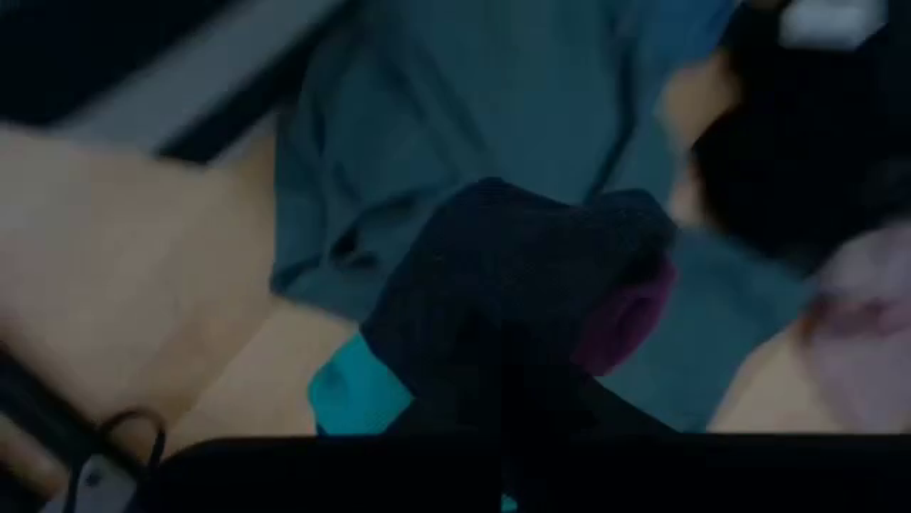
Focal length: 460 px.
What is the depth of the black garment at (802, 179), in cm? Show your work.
Real size ~ 15.4 cm
Edge pixels: (802, 50), (802, 270)
Size in the image = 270 - 50 = 220 px
Depth = focal length * real size / size in the image = 460 * 15.4 / 220 = 32.2 cm
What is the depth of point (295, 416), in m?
0.310
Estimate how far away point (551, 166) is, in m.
0.248
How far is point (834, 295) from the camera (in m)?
0.312
